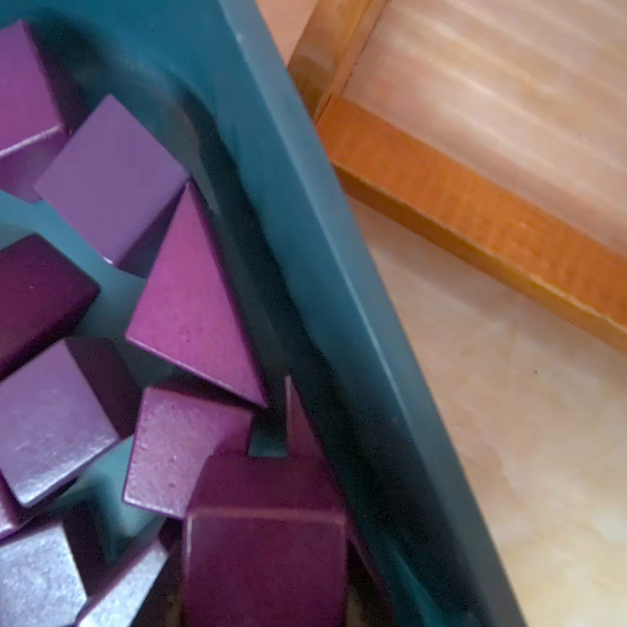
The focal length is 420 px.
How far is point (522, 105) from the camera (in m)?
0.13
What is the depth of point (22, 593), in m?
0.12
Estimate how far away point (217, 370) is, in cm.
10.5
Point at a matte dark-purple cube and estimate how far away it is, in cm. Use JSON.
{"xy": [62, 409], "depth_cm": 10.8}
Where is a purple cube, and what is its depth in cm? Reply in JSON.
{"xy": [112, 182], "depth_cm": 10.8}
